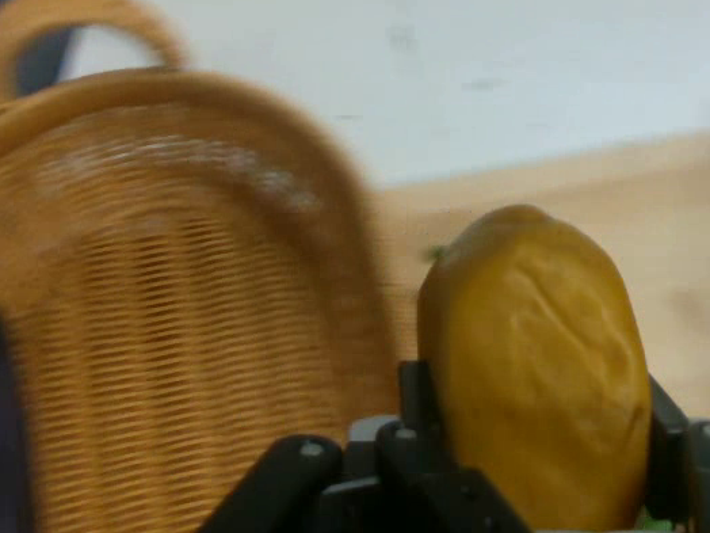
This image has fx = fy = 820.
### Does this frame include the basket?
yes

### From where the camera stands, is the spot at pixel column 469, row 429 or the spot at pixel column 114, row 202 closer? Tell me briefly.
The spot at pixel column 469, row 429 is nearer the lens.

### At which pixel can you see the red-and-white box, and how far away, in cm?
I can't see the red-and-white box here.

